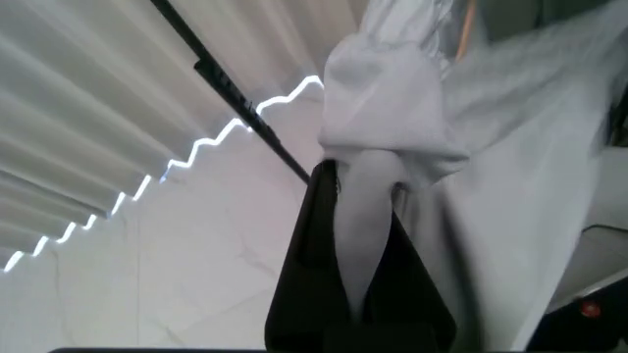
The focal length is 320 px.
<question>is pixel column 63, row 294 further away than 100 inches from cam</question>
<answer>no</answer>
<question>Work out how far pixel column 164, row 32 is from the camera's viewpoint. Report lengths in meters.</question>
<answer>~1.147 meters</answer>
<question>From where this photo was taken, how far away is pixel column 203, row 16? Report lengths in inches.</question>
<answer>~45.8 inches</answer>
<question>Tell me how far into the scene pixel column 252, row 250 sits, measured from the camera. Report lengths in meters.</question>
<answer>~1.232 meters</answer>
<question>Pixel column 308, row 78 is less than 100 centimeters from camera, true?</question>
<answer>no</answer>
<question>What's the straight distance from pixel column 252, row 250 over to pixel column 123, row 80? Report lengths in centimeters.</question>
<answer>~84.6 centimeters</answer>
